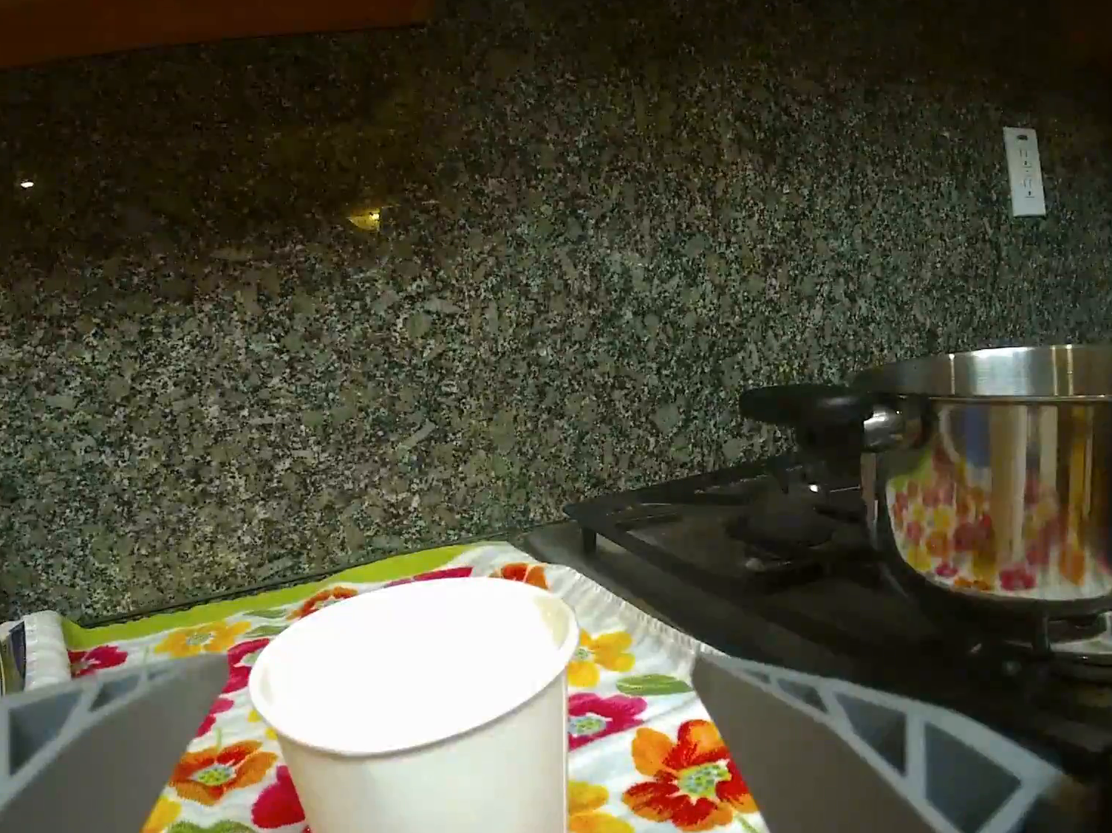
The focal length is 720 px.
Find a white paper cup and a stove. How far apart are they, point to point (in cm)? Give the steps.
White paper cup: pixel (408, 704), depth ≈ 21.1 cm
Stove: pixel (750, 557), depth ≈ 45.4 cm
Difference in the image plane ≈ 20.4 cm
Depth difference = 45.4 − 21.1 = 24.3 cm
Total distance = √(difference in the image plane² + depth difference²) = √(20.4² + 24.3²) = 31.7 cm
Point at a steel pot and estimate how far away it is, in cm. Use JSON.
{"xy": [1039, 481], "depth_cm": 23.5}
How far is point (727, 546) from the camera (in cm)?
48.8
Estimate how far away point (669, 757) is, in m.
0.294
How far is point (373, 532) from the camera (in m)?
0.637
